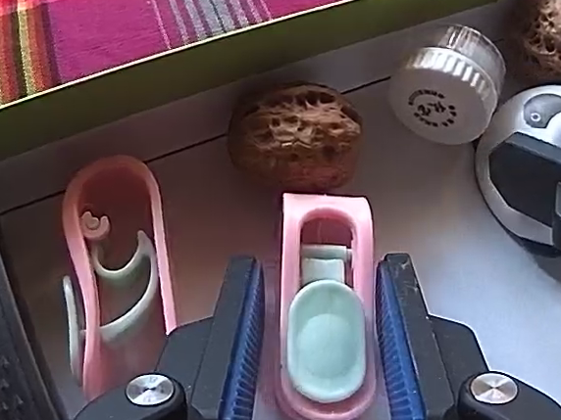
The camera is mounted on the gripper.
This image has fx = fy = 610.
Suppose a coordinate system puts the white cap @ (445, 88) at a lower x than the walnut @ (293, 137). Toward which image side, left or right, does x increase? left
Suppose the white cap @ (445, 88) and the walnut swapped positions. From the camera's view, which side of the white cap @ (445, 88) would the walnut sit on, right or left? right
